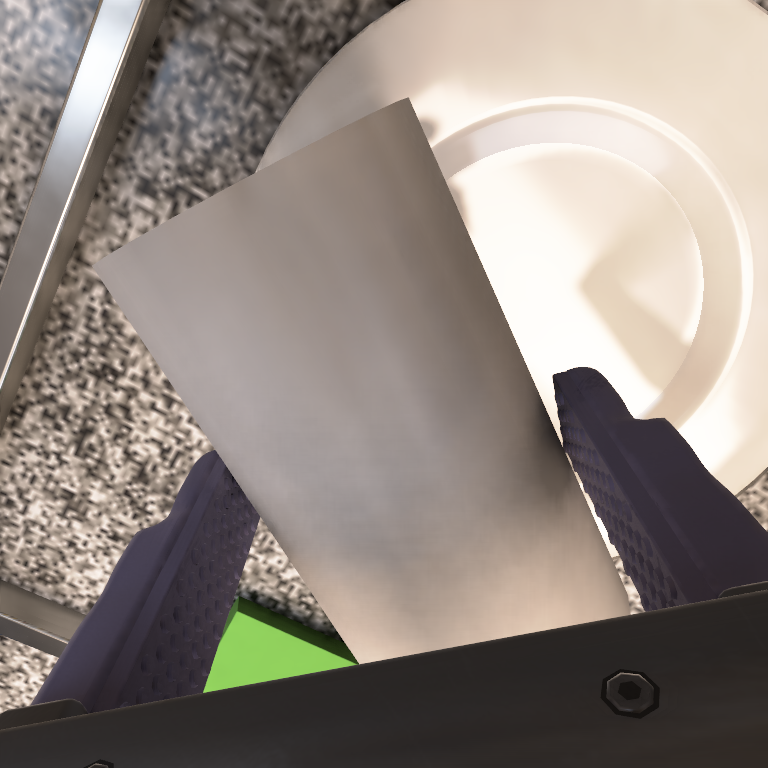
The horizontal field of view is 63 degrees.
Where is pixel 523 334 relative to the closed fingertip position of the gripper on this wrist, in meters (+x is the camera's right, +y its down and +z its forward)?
(0.053, -0.035, 0.102)

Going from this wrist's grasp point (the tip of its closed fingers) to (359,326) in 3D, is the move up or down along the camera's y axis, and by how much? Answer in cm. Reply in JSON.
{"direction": "up", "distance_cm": 2.4}

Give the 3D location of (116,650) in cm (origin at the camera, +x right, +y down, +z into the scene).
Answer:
(-4.0, 4.0, 9.4)

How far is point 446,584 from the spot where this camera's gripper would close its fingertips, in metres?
0.041

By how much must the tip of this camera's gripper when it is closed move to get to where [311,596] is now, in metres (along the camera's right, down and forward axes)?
(-0.040, 0.092, 0.164)

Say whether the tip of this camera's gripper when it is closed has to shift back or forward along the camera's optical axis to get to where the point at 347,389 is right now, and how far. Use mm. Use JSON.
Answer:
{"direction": "back", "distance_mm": 48}

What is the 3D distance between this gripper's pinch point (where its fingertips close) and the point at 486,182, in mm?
124

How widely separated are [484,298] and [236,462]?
0.057m

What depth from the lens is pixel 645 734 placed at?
5.0cm

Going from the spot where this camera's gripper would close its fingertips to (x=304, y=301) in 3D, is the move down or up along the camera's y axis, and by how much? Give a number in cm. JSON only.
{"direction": "up", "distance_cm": 2.8}

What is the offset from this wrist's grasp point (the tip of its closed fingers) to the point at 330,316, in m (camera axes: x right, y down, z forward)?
(-0.012, -0.026, -0.051)

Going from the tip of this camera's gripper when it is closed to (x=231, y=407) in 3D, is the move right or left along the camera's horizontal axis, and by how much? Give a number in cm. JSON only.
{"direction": "left", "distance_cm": 3.0}

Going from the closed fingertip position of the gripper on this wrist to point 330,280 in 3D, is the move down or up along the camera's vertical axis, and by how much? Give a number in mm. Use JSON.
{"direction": "up", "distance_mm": 31}

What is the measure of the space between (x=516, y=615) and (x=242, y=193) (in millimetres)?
93

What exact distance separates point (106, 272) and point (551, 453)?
9.4 centimetres

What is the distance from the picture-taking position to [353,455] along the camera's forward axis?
10.9cm

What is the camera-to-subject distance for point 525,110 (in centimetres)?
21.5

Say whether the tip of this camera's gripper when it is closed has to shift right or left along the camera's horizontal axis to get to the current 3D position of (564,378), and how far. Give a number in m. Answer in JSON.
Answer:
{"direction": "right", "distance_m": 0.036}

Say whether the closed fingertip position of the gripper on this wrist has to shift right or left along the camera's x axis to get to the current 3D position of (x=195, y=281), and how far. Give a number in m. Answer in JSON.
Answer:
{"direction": "left", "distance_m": 0.033}

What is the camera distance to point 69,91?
0.685ft
